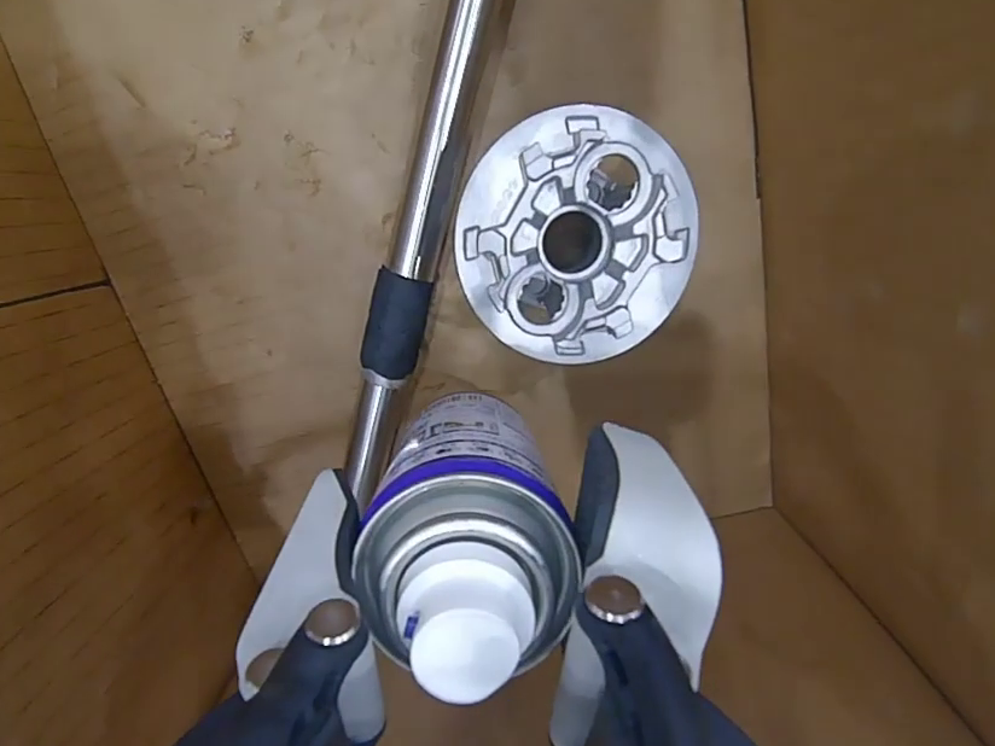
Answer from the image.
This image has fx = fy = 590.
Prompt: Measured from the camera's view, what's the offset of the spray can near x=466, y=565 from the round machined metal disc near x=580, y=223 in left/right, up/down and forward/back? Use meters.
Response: 0.024 m to the left, 0.071 m down, 0.048 m back

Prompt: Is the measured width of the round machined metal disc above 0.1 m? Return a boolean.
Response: False

